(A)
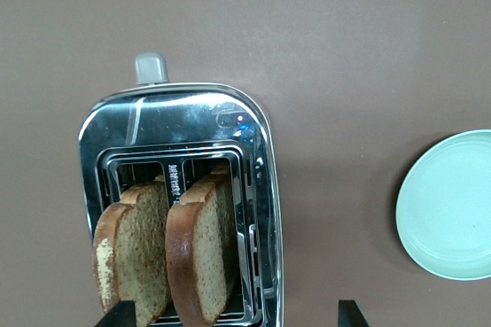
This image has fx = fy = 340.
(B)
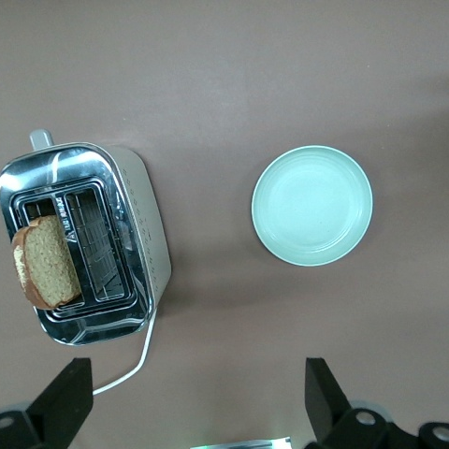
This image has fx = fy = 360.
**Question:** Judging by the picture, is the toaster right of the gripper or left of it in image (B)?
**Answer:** Left.

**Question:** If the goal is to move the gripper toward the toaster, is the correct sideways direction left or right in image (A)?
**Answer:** Left.

